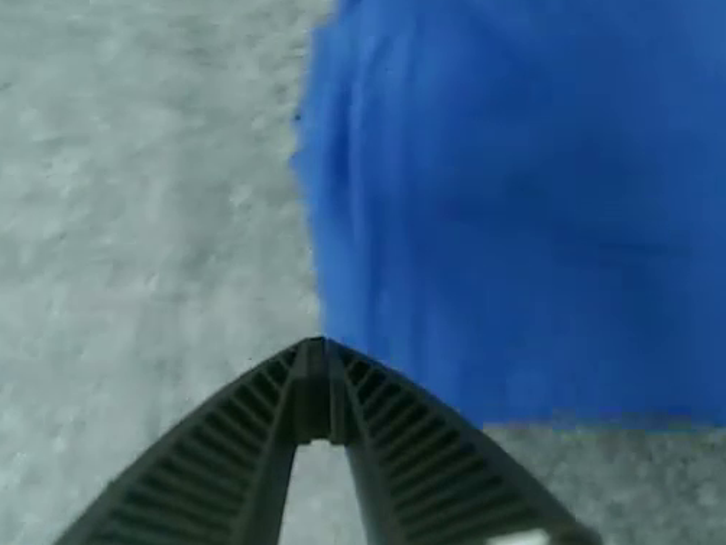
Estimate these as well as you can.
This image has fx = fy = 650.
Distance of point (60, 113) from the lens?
0.240 meters
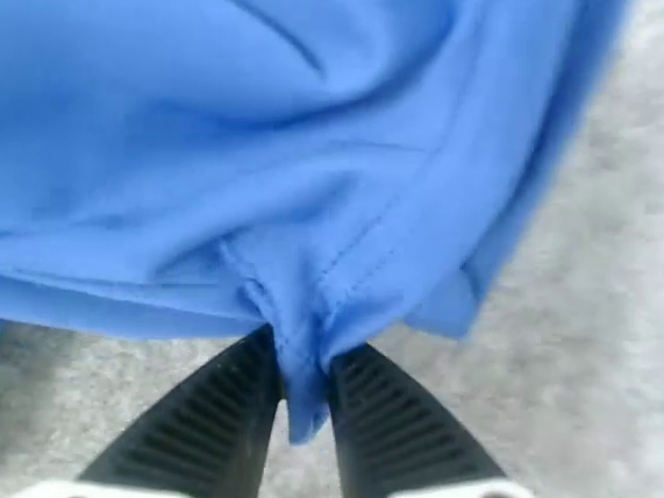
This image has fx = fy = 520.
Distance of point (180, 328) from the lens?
0.134 meters
